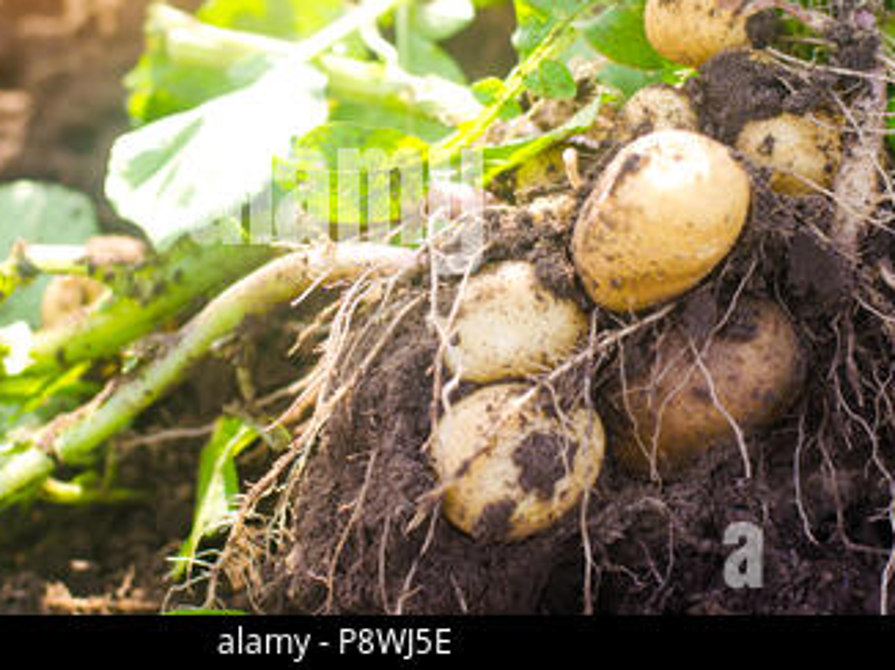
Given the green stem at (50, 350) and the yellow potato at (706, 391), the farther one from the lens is the green stem.
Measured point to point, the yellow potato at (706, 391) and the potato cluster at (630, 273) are 4.4 centimetres apart.
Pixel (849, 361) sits 50.0 centimetres from the camera.
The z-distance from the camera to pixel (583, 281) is 50.8 centimetres.
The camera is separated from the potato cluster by 49.4 centimetres.
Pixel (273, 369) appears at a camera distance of 60.7 centimetres.
